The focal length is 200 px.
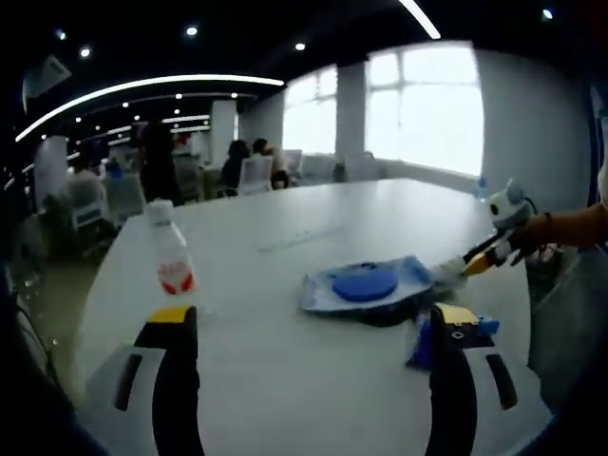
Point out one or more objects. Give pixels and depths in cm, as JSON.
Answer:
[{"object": "blue packet", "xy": [420, 344], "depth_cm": 18.4}, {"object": "bottle", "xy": [171, 252], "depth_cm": 19.1}, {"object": "white table", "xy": [380, 218], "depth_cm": 68.3}, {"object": "wipes pack", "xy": [366, 283], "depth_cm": 30.8}]

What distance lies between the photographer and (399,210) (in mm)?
797

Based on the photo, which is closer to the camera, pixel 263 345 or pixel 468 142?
pixel 263 345

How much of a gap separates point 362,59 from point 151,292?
3480mm

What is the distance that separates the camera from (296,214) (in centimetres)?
71.4

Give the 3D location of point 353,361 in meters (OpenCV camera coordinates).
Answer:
(0.050, 0.164, 0.194)

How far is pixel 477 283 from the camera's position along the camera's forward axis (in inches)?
12.05

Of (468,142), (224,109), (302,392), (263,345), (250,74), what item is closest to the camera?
(302,392)

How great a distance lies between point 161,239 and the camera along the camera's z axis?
0.604 feet

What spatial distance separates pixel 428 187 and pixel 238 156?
204.3cm

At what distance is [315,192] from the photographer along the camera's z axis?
106.7 cm

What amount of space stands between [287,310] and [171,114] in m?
6.587

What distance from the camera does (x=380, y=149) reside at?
2.575 m

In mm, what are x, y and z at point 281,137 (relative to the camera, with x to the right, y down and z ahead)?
(-706, -2009, 4408)

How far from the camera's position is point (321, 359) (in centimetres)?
19.8

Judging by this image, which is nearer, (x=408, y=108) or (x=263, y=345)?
(x=263, y=345)

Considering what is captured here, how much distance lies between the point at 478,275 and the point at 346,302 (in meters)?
0.333

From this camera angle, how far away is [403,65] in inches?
73.58
